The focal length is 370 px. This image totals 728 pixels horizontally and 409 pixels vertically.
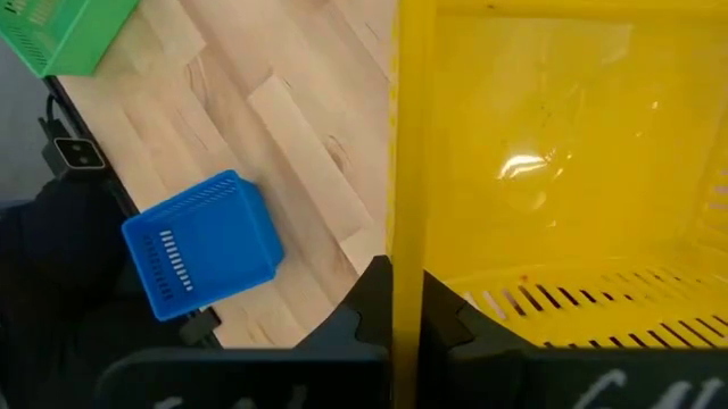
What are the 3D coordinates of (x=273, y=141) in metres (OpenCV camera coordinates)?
(-0.095, -0.071, 0.400)

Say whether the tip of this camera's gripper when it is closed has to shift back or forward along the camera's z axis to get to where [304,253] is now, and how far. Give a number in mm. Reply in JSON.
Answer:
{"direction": "forward", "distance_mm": 292}

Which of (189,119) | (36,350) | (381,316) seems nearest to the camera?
(381,316)

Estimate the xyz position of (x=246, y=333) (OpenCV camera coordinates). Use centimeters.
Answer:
(-13.3, 14.6, 42.7)

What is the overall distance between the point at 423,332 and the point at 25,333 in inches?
35.06

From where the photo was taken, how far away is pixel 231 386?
0.116ft

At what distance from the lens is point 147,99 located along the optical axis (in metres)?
0.437

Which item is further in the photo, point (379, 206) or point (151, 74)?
point (151, 74)

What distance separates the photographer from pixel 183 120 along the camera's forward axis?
16.80 inches

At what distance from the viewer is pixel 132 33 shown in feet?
1.427

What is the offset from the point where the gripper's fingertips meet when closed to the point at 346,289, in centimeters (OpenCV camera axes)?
(-2.6, 6.8, 28.2)

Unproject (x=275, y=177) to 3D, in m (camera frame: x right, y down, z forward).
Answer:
(-0.093, -0.032, 0.403)

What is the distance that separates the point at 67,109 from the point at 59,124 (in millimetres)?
37

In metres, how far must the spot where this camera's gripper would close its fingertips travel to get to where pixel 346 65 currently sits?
0.311

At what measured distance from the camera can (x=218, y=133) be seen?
0.416m

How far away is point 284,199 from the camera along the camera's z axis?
40.2 centimetres

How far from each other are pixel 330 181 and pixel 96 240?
19.40 inches

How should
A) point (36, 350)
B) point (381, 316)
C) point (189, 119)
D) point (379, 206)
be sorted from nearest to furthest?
point (381, 316) → point (379, 206) → point (189, 119) → point (36, 350)

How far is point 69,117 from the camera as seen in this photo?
18.38 inches

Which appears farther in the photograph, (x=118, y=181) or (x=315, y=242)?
(x=118, y=181)

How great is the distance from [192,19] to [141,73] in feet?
0.300

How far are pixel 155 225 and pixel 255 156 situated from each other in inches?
5.41

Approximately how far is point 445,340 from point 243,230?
380mm

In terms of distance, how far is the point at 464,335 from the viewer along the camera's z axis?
0.062 meters

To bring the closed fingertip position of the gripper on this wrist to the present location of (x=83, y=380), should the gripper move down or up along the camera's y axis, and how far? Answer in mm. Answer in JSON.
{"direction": "down", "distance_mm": 309}

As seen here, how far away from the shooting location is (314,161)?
1.280 feet

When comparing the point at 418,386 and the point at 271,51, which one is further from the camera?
the point at 271,51
